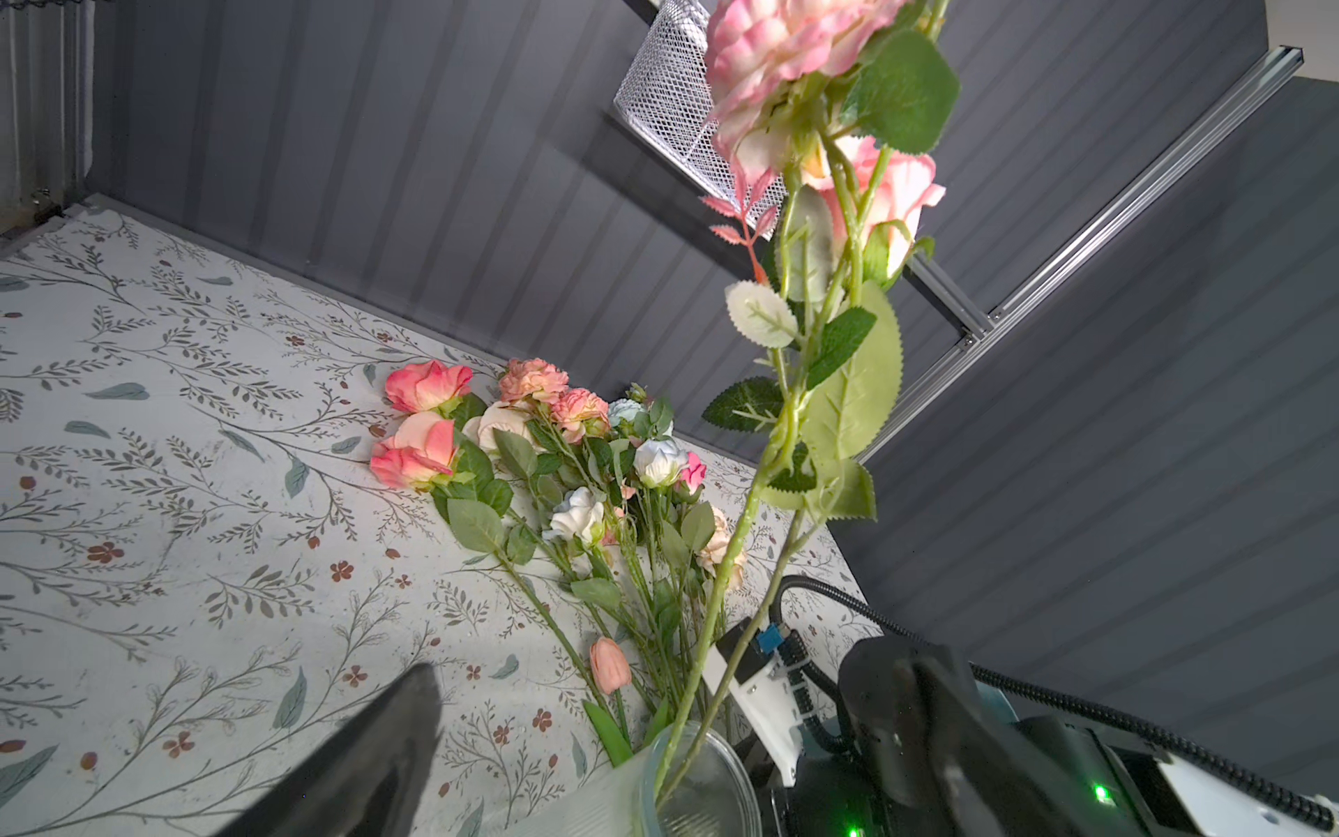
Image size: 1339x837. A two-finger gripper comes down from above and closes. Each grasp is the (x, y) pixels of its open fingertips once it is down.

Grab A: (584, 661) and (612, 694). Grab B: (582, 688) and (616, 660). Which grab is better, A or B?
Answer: B

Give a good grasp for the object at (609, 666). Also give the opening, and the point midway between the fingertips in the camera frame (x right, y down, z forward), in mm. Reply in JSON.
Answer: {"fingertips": [[573, 650], [623, 704]], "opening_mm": 65, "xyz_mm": [-67, 224, 435]}

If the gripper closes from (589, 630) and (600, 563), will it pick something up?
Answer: No

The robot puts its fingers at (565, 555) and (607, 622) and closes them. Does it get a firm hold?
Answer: Yes

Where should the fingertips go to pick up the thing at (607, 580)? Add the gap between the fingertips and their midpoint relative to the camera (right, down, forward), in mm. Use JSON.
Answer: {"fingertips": [[586, 568], [603, 623]], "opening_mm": 57, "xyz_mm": [-77, 166, 478]}

